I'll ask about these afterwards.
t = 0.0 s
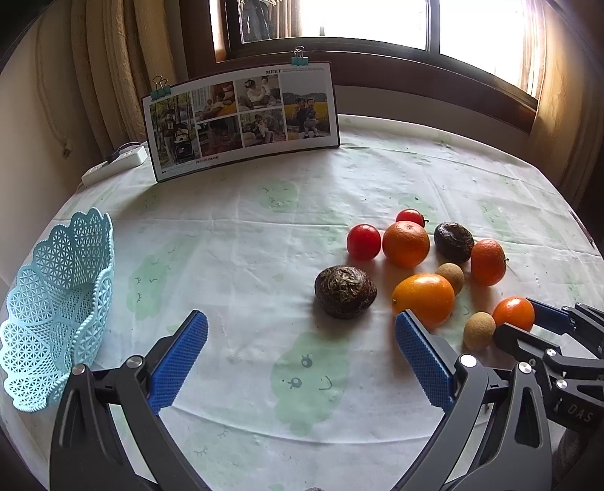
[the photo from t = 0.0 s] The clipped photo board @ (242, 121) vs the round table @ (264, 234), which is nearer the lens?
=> The round table.
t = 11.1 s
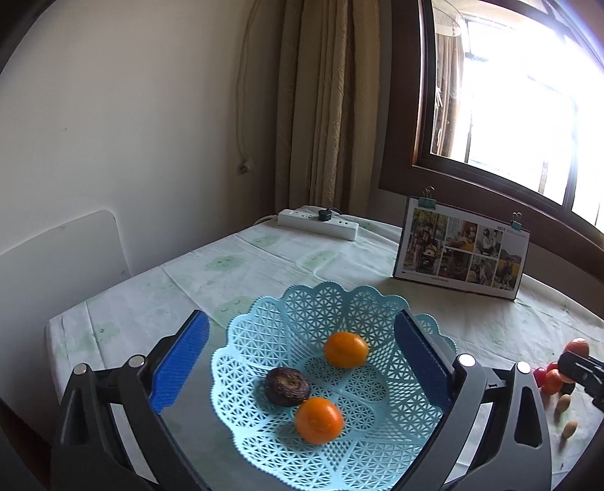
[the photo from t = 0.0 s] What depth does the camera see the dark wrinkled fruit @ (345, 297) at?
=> 5.5 inches.
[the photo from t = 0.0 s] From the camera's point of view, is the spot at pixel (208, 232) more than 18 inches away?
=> No.
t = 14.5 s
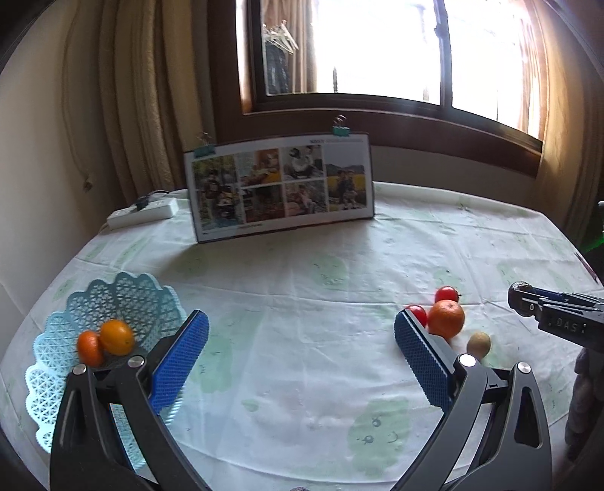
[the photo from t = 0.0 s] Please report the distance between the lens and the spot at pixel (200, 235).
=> 8.5 inches.
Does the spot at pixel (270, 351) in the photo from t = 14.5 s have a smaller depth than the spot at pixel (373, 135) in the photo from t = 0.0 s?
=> Yes.
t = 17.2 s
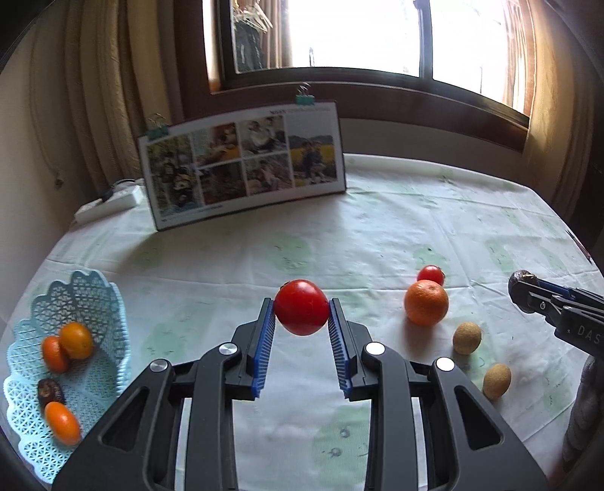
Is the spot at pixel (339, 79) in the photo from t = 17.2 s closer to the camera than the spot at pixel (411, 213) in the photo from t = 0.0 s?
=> No.
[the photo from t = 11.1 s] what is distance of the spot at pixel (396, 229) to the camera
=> 21.4 inches.
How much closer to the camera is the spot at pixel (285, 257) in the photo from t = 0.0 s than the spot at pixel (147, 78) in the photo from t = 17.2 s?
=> 9.5 inches.
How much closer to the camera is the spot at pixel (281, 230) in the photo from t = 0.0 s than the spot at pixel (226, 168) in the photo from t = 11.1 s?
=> 20.3 inches.
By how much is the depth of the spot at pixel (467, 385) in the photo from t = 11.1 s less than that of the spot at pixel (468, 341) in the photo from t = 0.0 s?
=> 2.8 inches.
